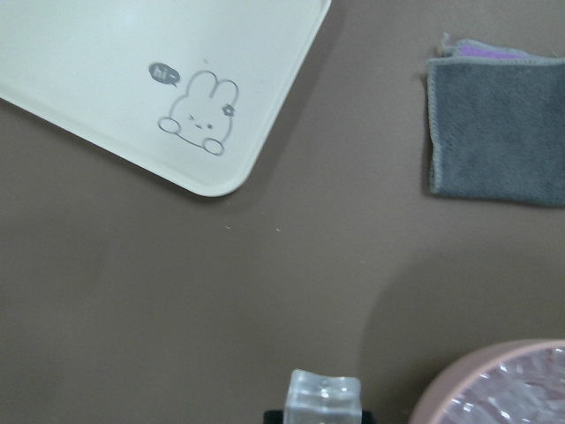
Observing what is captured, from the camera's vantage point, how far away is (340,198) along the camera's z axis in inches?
13.43

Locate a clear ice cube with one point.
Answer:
(509, 400)

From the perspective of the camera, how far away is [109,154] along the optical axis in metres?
0.345

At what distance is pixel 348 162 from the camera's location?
13.51 inches

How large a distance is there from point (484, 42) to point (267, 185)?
222mm

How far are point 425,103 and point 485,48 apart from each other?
6.8cm

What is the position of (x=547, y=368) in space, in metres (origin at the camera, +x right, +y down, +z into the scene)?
(0.174, 0.104, 0.268)

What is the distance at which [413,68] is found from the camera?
0.348m

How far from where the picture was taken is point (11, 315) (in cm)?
33.6

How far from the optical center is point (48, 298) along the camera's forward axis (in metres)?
0.337

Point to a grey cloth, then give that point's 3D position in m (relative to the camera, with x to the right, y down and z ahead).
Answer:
[499, 128], at (0.178, -0.068, 0.336)

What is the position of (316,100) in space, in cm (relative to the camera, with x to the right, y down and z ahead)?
(2.8, -9.4, 34.7)

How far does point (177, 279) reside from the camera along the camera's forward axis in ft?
1.107

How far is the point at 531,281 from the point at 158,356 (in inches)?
12.28

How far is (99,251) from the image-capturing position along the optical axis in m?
0.339

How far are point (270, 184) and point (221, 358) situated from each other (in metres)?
0.148
